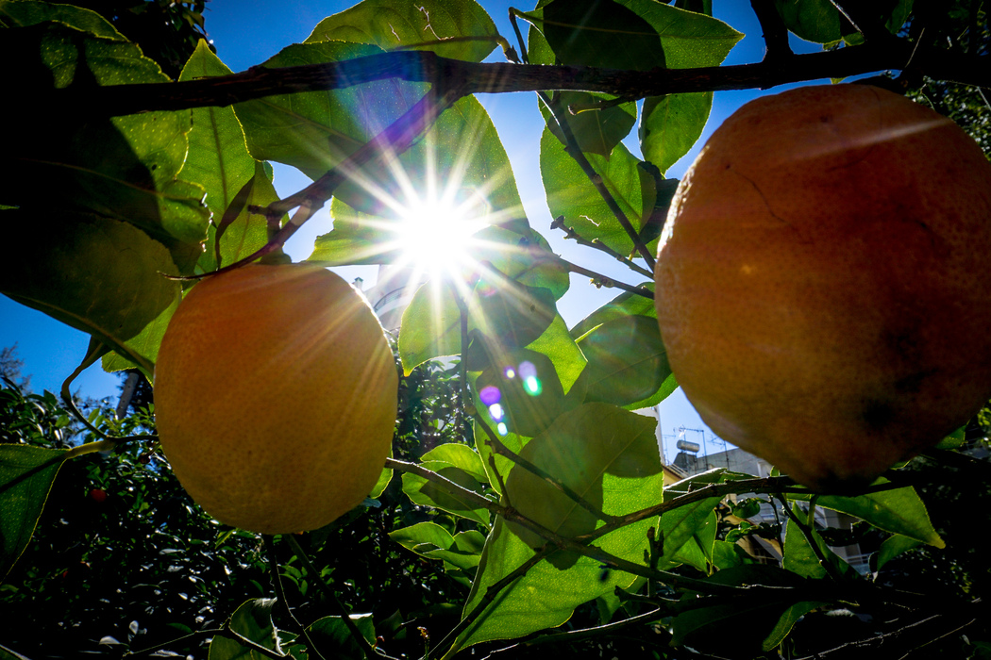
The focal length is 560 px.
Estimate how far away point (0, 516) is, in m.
0.241
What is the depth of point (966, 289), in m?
0.142
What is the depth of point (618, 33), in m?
0.227
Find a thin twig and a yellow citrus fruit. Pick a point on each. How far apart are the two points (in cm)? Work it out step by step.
Thin twig: pixel (344, 172), depth ≈ 16.4 cm
Yellow citrus fruit: pixel (276, 397), depth ≈ 17.0 cm
Difference in the image plane ≈ 7.0 cm
Depth difference = 17.0 - 16.4 = 0.6 cm
Distance = sqrt(difference in the image plane^2 + depth difference^2) = sqrt(7.0^2 + 0.6^2) = 7.0 cm
